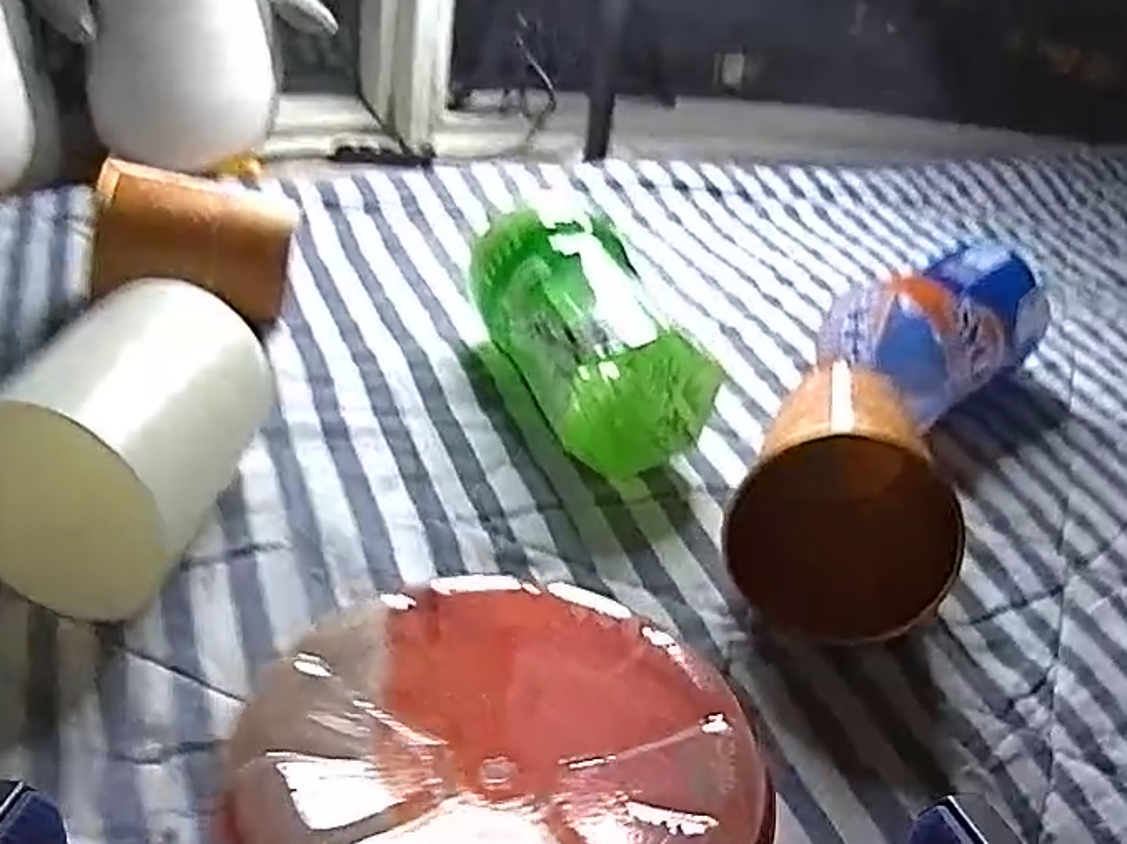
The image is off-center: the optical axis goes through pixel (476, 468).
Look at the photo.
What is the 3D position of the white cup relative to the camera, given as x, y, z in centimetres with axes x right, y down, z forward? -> (-10.6, -0.5, 25.9)
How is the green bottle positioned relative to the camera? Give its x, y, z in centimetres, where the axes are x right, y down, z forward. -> (4.3, -3.6, 34.4)
